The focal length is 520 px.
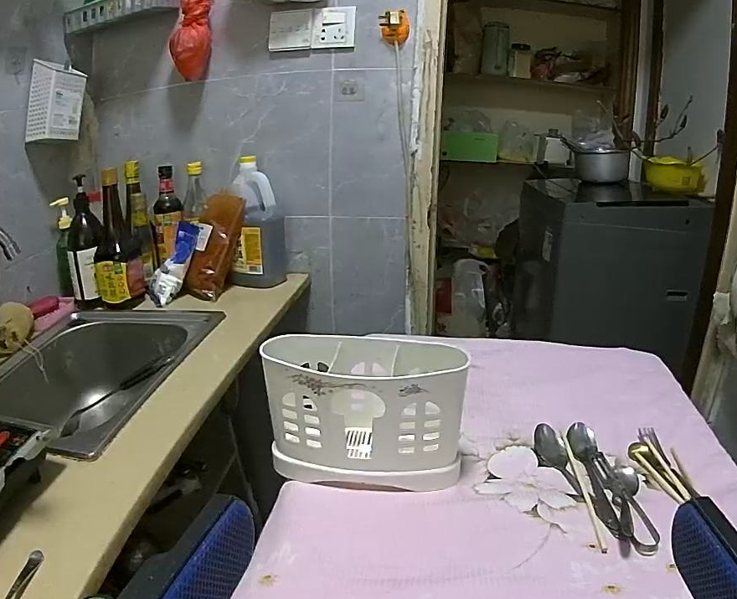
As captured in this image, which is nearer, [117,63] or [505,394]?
[505,394]

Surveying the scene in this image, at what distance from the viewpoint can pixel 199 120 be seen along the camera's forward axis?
1.01 meters

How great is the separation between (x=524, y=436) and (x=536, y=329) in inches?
43.93

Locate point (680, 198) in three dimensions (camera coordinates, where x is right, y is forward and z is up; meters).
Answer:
(0.911, 1.318, 0.326)

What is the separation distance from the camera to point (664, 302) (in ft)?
4.49

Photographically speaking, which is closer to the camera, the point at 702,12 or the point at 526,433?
the point at 526,433

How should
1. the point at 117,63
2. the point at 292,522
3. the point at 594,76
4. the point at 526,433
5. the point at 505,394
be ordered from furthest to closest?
the point at 594,76 > the point at 117,63 > the point at 505,394 > the point at 526,433 > the point at 292,522

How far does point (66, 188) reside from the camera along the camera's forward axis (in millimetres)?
977

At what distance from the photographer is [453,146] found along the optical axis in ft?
6.76

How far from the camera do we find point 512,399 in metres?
0.61

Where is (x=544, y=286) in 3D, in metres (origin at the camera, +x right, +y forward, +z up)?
(0.528, 1.492, 0.043)

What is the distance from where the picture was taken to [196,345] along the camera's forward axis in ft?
2.52

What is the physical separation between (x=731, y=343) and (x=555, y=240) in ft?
1.94

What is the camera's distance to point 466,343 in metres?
0.75

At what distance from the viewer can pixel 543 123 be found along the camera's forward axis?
215.7 centimetres

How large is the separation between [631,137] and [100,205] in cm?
200.8

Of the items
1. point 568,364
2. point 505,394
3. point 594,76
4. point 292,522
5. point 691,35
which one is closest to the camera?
point 292,522

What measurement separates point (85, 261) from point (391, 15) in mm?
736

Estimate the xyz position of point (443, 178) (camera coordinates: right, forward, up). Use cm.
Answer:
(31.5, 220.5, 53.5)

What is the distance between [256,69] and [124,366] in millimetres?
626

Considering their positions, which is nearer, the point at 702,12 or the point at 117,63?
the point at 117,63

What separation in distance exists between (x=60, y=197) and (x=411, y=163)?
0.76m

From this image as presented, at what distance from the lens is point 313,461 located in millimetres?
473
